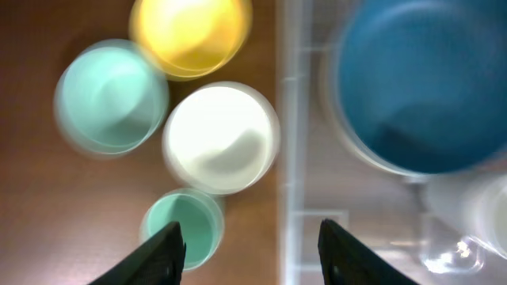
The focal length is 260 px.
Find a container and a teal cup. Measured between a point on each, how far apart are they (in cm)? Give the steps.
Container: at (220, 138), depth ≈ 32.7 cm
Teal cup: at (112, 94), depth ≈ 32.9 cm
Gap in the image plane ≈ 15.1 cm
Depth gap = 32.9 − 32.7 = 0.2 cm
Total distance = √(gap in the image plane² + depth gap²) = √(15.1² + 0.2²) = 15.1 cm
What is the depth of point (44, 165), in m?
0.342
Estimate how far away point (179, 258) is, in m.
0.090
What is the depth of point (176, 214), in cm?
28.7
